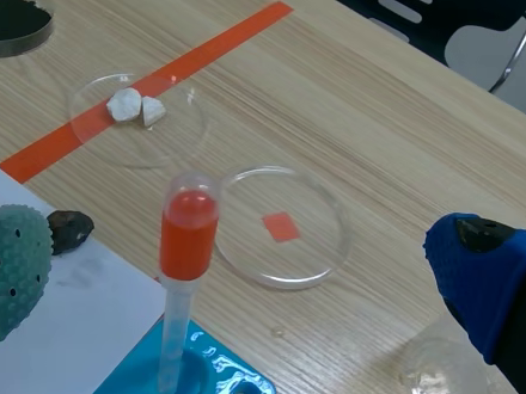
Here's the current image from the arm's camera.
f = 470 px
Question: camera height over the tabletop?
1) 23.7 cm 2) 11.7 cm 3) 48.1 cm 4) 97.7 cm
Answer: 1

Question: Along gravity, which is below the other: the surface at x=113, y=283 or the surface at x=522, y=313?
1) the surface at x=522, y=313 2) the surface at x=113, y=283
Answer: 2

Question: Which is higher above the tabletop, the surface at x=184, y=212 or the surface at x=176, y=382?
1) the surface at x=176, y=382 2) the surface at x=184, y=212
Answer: 2

